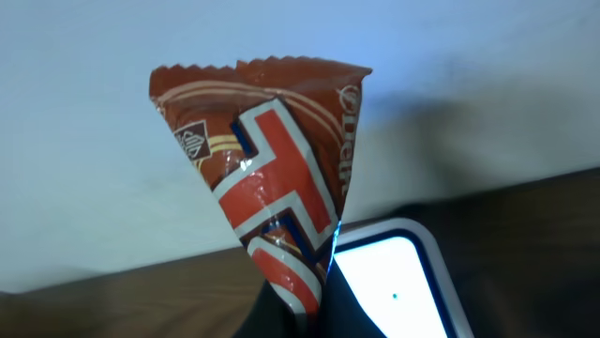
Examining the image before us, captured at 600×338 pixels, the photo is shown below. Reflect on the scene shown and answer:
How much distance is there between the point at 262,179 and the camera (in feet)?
0.22

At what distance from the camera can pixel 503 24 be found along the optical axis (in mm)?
148

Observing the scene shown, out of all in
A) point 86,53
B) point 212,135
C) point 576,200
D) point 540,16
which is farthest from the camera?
point 576,200

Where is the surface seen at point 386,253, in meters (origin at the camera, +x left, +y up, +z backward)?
(-0.059, -0.056, -0.199)

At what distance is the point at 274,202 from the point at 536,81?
18.8 centimetres

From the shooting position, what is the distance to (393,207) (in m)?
0.29

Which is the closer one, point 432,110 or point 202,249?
point 432,110

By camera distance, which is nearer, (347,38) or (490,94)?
(347,38)

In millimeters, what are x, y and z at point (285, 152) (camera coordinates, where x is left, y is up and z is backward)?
(3, 3, -67)

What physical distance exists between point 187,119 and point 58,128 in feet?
0.69

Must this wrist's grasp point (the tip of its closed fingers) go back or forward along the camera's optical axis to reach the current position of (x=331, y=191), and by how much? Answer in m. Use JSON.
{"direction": "back", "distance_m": 0.024}

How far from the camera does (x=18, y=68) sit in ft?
0.58

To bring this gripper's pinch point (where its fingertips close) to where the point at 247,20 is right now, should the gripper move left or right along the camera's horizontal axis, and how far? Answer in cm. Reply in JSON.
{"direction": "left", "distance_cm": 2.4}

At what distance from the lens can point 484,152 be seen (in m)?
0.22

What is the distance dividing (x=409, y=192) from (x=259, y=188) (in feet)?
0.76

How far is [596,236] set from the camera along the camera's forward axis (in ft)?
0.70

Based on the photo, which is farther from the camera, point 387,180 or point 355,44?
point 387,180

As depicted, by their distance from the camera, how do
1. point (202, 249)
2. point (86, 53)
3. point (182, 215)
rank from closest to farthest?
point (86, 53)
point (182, 215)
point (202, 249)

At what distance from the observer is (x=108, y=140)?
0.742ft

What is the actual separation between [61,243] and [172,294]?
157 millimetres

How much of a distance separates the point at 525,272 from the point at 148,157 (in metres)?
0.30

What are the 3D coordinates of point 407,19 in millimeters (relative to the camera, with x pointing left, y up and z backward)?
(-53, 72, -147)

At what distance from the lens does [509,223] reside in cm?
24.5

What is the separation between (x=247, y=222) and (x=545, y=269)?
0.25m

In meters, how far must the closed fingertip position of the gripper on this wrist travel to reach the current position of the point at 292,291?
0.03

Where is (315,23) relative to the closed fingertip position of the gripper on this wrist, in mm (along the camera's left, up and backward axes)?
(-9, 106, -56)

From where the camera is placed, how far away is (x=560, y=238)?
223mm
